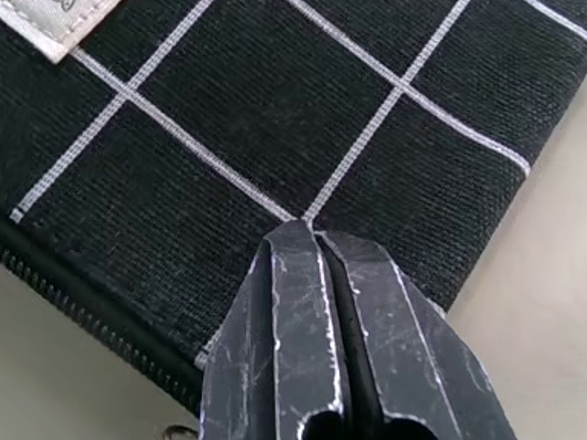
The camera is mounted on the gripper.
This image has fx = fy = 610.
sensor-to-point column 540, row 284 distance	0.126 metres.
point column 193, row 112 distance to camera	0.106 metres.
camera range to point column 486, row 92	0.120 metres.
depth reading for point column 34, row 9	0.105 metres.
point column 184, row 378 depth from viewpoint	0.092 metres.
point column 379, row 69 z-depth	0.117 metres.
